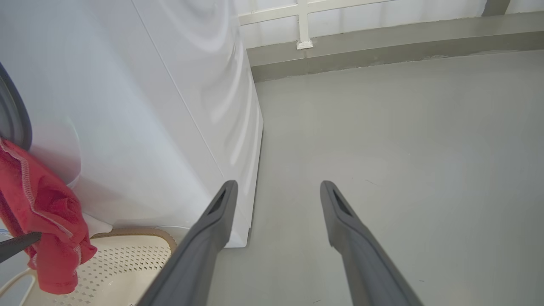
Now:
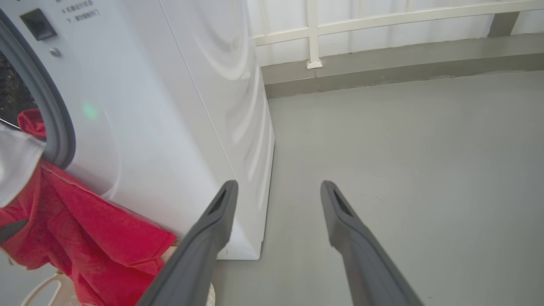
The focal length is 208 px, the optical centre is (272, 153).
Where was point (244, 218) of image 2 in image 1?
hidden
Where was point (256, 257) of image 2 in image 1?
[243, 245]
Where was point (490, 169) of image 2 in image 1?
[483, 150]
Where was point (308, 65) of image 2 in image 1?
[298, 46]
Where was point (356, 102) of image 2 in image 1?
[348, 84]
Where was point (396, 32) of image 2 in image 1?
[389, 10]
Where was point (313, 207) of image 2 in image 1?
[303, 192]
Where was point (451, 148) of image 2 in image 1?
[444, 130]
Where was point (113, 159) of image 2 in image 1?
[72, 142]
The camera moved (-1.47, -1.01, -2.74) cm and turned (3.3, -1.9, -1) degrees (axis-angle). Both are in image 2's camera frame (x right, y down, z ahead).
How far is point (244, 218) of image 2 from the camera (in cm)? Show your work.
Same point in image 1: hidden, so can't triangulate
Estimated depth ≈ 35.3 cm
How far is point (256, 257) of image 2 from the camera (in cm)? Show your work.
Same point in image 1: (243, 245)
Lens distortion: small
Without the rotation = (243, 245) rotated by (-3.3, 1.9, 1) degrees = (248, 259)
Shift in x = 248 − 256 = -8 px, too small to triangulate
Estimated depth ≈ 42.0 cm
